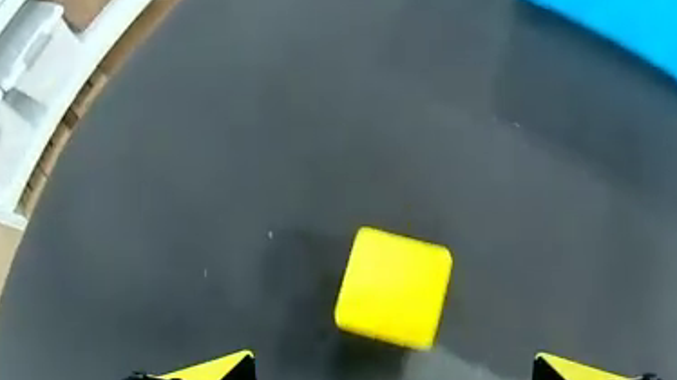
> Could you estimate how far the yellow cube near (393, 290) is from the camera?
About 11.4 centimeters from the camera.
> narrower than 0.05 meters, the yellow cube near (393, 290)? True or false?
true
